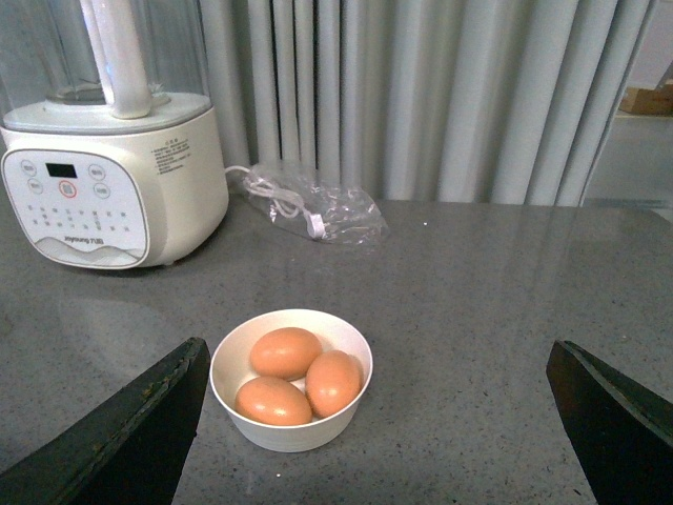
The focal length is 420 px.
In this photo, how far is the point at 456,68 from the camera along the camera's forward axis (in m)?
0.612

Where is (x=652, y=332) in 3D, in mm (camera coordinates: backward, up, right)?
(-415, -75, 316)

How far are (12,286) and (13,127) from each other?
182mm

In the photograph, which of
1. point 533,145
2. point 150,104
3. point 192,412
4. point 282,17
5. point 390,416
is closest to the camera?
point 192,412

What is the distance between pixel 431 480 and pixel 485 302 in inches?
8.94

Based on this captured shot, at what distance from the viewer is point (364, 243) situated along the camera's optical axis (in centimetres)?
57.5

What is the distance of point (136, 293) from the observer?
46.6 cm

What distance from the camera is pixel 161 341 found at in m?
0.398

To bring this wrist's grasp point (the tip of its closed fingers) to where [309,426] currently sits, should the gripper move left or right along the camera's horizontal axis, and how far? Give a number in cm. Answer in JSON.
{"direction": "left", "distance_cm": 2.6}

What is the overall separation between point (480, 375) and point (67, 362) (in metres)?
0.366

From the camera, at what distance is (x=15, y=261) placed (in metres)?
0.520

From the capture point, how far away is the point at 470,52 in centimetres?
58.7

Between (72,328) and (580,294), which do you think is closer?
(72,328)

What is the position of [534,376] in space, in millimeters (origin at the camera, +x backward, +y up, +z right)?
(-363, -103, 172)

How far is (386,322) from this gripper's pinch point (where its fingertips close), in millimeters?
330

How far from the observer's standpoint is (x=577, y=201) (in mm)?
698

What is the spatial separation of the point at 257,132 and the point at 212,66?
0.369 ft

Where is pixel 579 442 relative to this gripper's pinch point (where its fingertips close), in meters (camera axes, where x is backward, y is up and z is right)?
(0.012, -0.017, 0.044)

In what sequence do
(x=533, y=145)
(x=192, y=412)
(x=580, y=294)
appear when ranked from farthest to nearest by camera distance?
(x=533, y=145) > (x=580, y=294) > (x=192, y=412)

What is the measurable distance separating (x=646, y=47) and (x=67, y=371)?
823 mm

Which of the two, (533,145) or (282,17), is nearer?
(282,17)

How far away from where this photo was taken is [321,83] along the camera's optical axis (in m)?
0.606

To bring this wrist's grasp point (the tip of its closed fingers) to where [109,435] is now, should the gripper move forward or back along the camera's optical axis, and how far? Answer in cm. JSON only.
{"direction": "back", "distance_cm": 3.3}

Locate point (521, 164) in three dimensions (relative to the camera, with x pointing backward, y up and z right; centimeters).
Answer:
(-67.0, 15.0, 29.6)

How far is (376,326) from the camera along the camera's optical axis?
1.377 feet

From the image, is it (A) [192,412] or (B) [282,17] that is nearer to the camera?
(A) [192,412]

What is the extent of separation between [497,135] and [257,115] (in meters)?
0.385
